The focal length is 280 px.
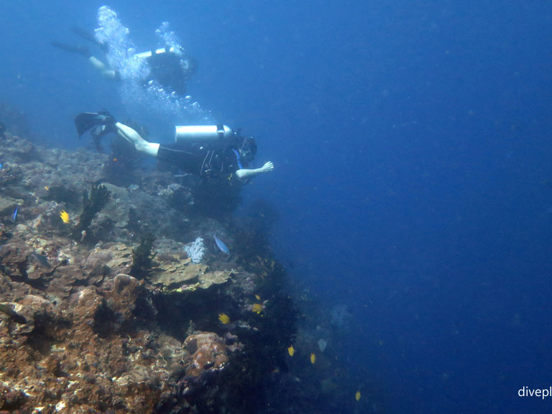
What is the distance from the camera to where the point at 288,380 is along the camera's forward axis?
306 inches

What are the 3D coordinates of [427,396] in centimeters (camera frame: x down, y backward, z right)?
(1588, -2493, 1242)

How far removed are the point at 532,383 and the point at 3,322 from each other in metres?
62.1

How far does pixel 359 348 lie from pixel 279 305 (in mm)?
17526

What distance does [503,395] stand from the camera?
119 feet

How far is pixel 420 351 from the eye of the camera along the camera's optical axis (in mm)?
33897

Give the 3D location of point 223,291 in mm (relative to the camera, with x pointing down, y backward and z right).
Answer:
(1892, -6152, -1222)

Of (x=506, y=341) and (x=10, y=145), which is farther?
(x=506, y=341)

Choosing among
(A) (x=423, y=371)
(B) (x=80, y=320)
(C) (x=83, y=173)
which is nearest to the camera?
(B) (x=80, y=320)

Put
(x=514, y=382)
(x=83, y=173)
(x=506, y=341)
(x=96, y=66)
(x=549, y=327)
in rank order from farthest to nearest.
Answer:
(x=549, y=327)
(x=506, y=341)
(x=514, y=382)
(x=96, y=66)
(x=83, y=173)

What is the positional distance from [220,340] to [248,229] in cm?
866

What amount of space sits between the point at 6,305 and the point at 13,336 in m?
0.39

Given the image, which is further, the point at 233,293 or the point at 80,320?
the point at 233,293

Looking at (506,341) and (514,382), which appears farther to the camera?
(506,341)

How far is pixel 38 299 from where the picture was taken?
3490mm

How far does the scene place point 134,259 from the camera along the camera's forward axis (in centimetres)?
531

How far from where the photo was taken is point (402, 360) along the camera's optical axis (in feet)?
90.4

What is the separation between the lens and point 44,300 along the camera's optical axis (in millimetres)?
3520

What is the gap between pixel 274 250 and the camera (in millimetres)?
22151

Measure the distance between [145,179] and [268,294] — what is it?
26.3 ft

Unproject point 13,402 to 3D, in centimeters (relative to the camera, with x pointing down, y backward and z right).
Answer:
(174, -225, -235)

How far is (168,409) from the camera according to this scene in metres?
3.33

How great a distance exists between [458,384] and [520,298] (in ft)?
195
